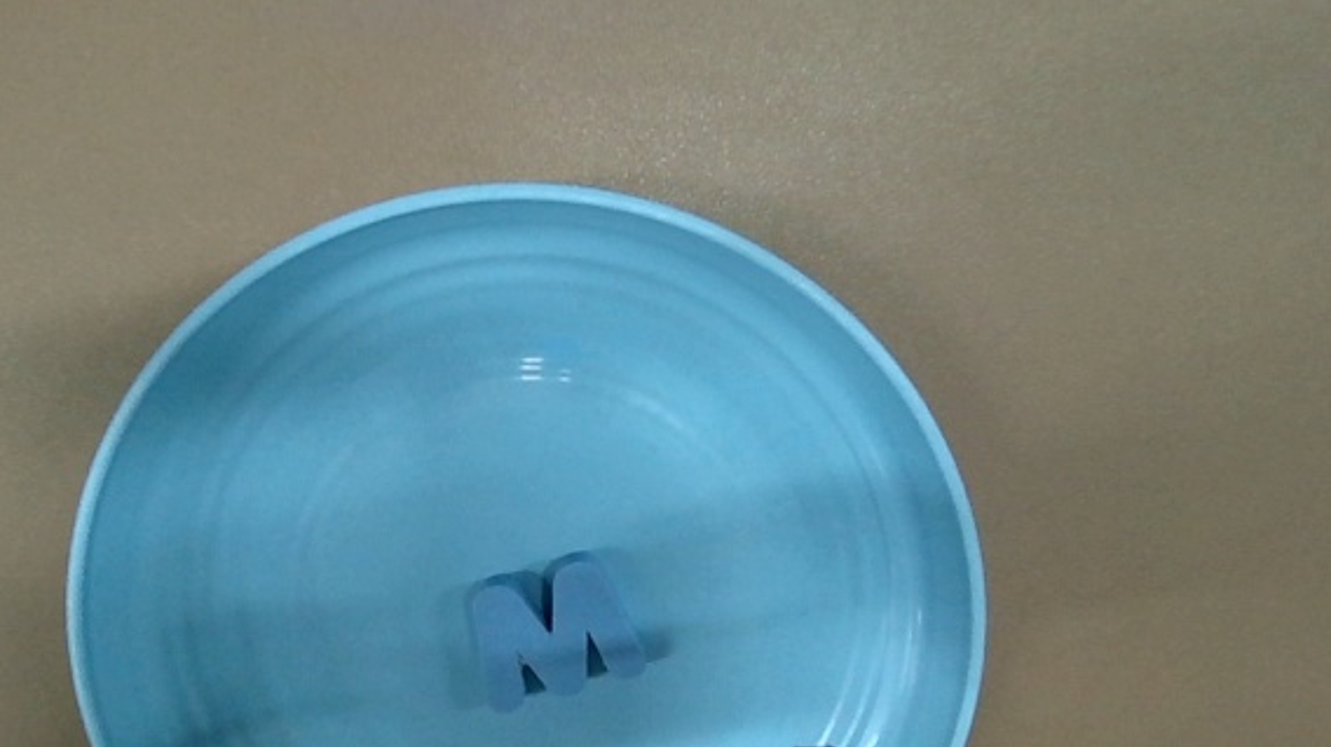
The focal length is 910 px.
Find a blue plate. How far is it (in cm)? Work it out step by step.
Position in the image: (465, 387)
Endpoints: (71, 587), (980, 587)
Span in pixels = 980 - 71 = 909 px
Physical span ≈ 19.1 cm
Depth = focal length · physical span / span in pixels = 910 · 19.1 / 909 = 19.1 cm
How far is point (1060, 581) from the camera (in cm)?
21.6
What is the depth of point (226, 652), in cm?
21.2
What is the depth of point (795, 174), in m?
0.199
